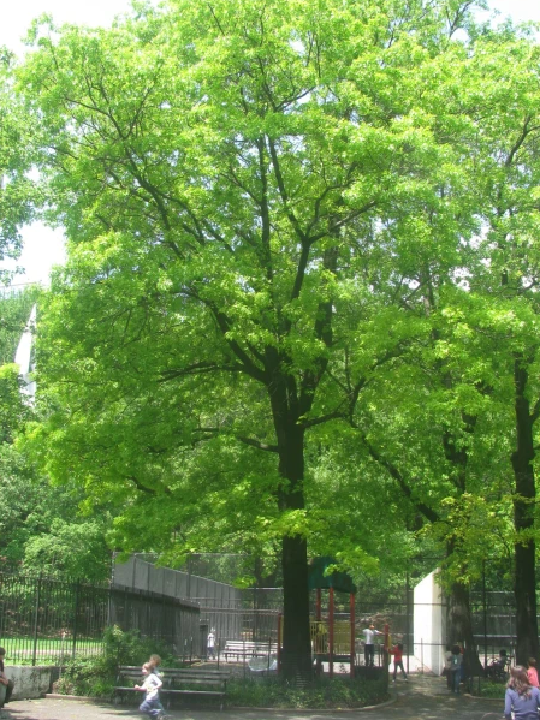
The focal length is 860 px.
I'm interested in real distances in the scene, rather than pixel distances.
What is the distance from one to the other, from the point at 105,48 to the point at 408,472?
13.3 meters

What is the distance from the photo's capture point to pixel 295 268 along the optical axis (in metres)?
21.0

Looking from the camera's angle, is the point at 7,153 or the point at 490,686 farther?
the point at 490,686

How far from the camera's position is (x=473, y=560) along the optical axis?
21690 mm

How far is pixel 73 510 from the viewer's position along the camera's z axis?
40654 millimetres

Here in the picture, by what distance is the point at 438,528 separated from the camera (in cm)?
2096

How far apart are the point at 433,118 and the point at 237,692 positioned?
13.0 meters

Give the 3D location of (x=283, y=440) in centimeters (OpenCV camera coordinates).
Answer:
(32, 195, 2087)

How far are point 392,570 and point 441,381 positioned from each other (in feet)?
16.4

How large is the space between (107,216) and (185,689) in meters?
10.6

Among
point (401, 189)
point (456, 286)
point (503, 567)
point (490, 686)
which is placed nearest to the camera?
point (401, 189)

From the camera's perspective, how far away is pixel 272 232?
22.0 meters

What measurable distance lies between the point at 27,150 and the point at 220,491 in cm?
855

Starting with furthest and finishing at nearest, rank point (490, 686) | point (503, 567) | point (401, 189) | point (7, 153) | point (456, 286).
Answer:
1. point (503, 567)
2. point (490, 686)
3. point (456, 286)
4. point (401, 189)
5. point (7, 153)

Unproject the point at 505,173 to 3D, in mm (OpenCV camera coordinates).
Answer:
(6041, -4778, 21978)

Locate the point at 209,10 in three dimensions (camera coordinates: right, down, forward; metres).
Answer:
(-1.33, -7.74, 18.84)

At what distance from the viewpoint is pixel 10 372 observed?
1532 cm

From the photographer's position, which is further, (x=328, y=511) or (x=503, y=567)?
(x=503, y=567)

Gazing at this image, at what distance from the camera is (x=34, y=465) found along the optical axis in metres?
20.9

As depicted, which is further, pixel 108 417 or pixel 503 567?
pixel 503 567

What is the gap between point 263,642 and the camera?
28.3 m

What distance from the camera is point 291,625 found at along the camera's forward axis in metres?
20.1

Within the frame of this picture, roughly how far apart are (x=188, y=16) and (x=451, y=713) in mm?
16539
